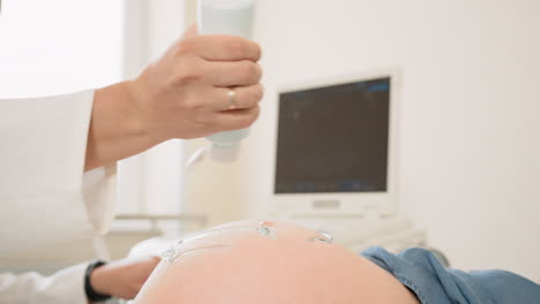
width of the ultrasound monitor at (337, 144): 0.3 metres
